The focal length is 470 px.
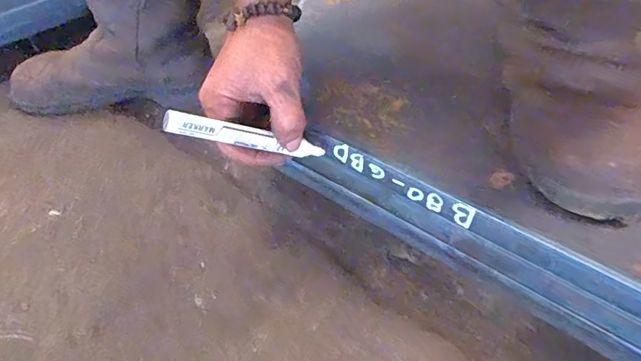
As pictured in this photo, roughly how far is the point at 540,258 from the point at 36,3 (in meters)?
0.616

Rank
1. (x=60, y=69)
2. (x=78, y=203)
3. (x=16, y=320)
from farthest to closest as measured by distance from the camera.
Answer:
(x=60, y=69) > (x=78, y=203) > (x=16, y=320)

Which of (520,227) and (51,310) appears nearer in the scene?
(520,227)

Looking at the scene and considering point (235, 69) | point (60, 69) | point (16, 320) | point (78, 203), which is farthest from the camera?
point (60, 69)

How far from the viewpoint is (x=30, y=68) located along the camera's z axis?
20.38 inches

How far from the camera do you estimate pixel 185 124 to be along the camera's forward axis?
0.309m

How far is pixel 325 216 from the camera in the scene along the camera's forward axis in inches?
18.70

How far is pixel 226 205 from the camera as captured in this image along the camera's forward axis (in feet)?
1.537

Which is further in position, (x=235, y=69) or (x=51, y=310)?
(x=51, y=310)

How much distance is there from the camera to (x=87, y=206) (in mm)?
451

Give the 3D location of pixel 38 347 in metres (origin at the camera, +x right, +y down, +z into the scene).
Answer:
(-0.228, 0.134, 0.358)

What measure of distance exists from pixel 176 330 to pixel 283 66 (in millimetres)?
228

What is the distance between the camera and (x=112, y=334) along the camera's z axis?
374mm

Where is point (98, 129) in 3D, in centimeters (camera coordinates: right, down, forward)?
(-26.8, -6.1, 52.5)

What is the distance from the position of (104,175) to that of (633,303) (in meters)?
0.452

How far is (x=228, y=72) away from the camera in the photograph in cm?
33.2

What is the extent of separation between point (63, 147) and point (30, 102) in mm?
79

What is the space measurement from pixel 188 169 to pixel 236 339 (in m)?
0.198

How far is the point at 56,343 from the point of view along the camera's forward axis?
362 millimetres

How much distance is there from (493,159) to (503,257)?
0.072 meters

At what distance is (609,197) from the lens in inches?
13.48

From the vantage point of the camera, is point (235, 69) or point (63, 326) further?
point (63, 326)

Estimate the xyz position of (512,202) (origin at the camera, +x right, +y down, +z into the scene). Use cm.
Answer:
(12.7, 1.3, 34.6)
